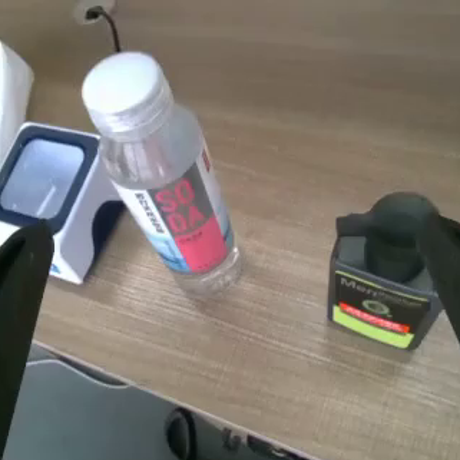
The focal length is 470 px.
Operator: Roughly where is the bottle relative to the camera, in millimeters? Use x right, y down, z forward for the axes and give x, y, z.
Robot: -20, -49, 230
